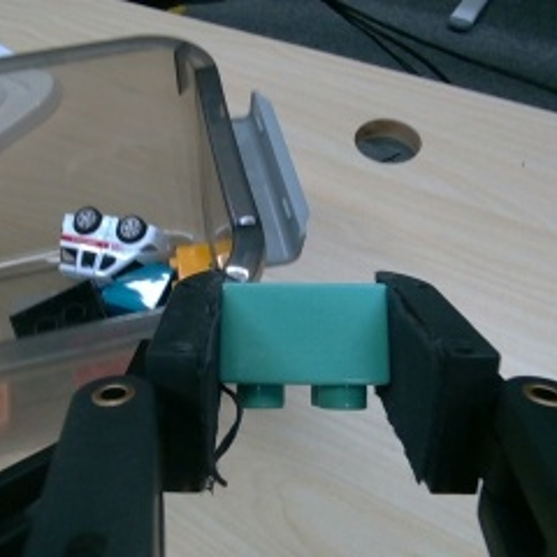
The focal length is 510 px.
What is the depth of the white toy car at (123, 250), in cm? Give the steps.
True size ~ 6.2 cm
Edge pixels: (62, 238), (166, 260)
Size in pixels = sqrt((166 - 62)**2 + (260 - 238)**2) = 106 px
Depth = focal length * true size / size in pixels = 510 * 6.2 / 106 = 29.8 cm
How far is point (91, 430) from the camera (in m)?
0.06
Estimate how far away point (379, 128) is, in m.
0.40
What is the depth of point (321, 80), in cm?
42.5
